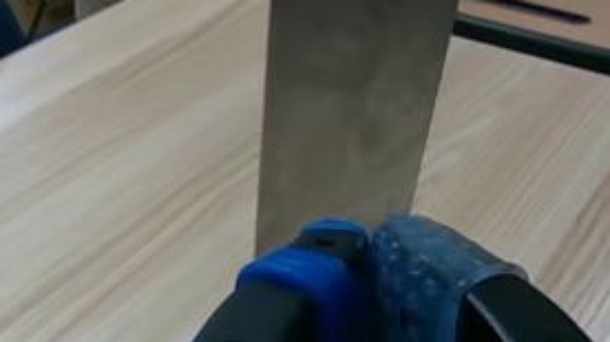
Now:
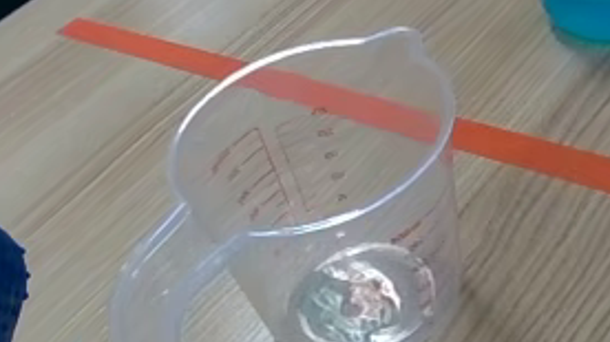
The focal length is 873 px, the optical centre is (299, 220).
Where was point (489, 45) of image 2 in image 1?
out of view
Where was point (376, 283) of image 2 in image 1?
out of view
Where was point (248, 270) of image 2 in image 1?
out of view
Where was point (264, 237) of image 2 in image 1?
out of view
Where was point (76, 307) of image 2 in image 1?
out of view
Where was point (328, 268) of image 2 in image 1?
out of view
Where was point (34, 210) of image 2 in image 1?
out of view
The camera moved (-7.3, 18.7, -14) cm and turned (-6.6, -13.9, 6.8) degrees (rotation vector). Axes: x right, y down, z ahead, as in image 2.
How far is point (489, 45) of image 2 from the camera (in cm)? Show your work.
Match in image 1: out of view, so can't triangulate
Depth ≈ 43.8 cm
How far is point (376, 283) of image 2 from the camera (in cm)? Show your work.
Match in image 1: out of view, so can't triangulate
Depth ≈ 26.8 cm
